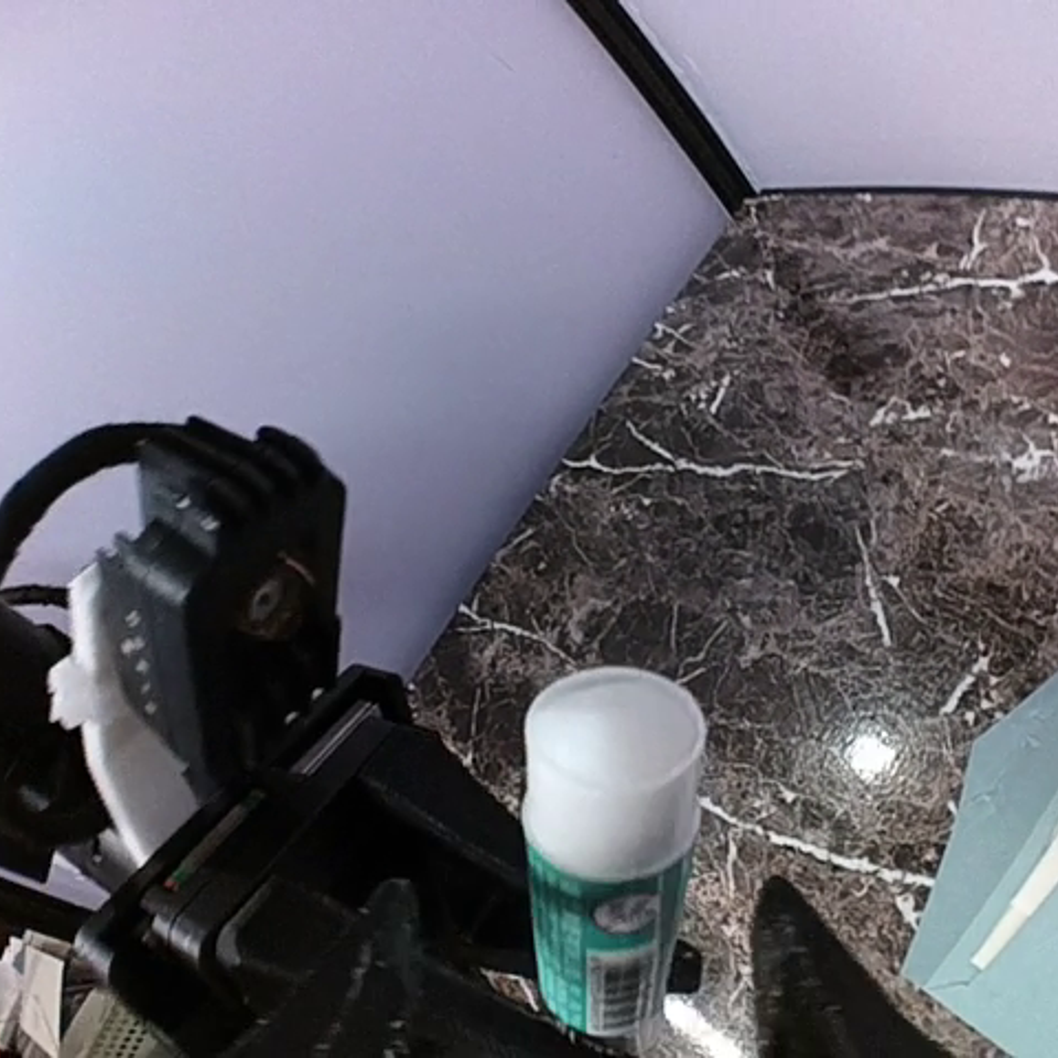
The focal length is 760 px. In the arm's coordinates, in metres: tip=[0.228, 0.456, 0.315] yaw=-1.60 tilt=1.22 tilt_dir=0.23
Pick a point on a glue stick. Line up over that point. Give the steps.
Glue stick: at (616, 737)
Going straight down, the gripper lands at: (586, 913)
Gap right in the picture ≈ 0.018 m
Gap up in the picture ≈ 0.016 m
Picture right, in the arm's axes = (cos(yaw), sin(yaw)) = (cos(-1.60), sin(-1.60)) = (-0.029, -1.000)
Picture up, in the arm's axes = (-sin(yaw), cos(yaw)) = (1.000, -0.029)
Move = gap right × picture right + gap up × picture up = 0.018 × (-0.029, -1.000) + 0.016 × (1.000, -0.029) = (0.015, -0.018) m
New position = tip + move = (0.228, 0.456) + (0.015, -0.018) = (0.243, 0.438) m
Distance to move = √(0.015² + (-0.018)²) = 0.023 m
Lined up to begin with (within 0.02 m)? 0.023 ≥ 0.02, so no
